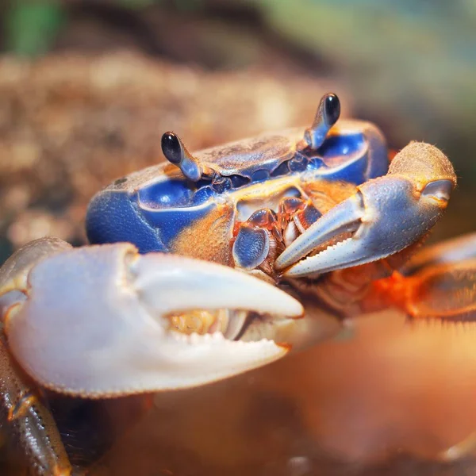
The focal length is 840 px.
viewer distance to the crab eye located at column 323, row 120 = 17 cm
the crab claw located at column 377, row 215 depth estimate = 14 cm
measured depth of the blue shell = 16 cm
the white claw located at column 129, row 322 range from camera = 13 cm
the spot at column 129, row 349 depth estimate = 13 cm
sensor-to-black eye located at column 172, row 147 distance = 16 cm
